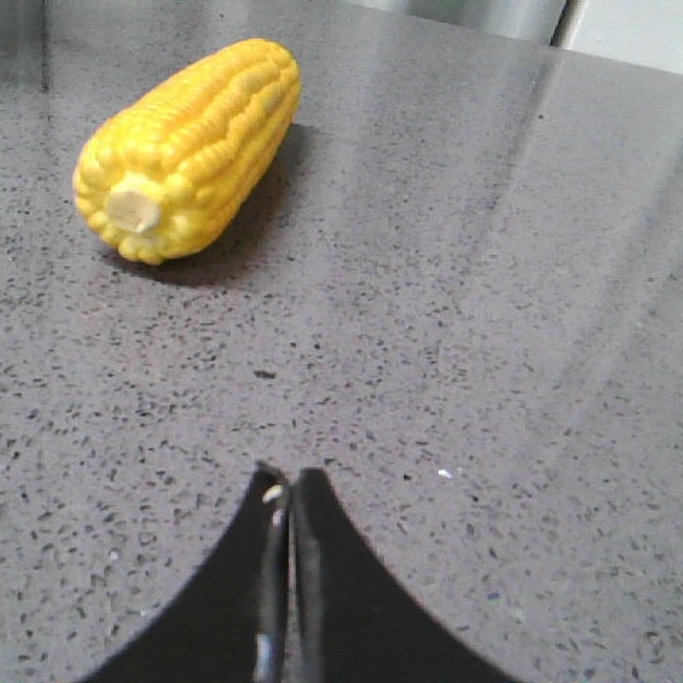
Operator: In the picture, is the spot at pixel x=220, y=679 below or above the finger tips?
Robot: below
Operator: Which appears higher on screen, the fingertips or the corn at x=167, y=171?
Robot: the corn at x=167, y=171
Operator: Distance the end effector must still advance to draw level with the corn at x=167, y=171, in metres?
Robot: 0.108 metres
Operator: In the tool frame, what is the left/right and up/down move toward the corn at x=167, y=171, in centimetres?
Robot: left by 3.6 centimetres; up by 4.2 centimetres
